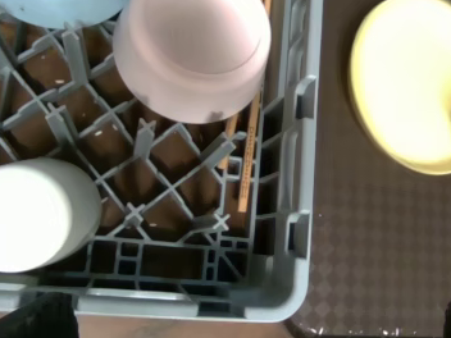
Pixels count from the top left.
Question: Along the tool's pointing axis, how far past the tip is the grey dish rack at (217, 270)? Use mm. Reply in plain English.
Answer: The remaining forward travel before the fingers are even with the grey dish rack at (217, 270) is 191 millimeters.

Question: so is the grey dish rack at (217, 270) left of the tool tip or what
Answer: Yes.

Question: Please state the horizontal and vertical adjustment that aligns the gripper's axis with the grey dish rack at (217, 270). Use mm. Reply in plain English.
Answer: To center the grey dish rack at (217, 270) on the tool axis, the gripper moves 30 millimeters left and 147 millimeters down.

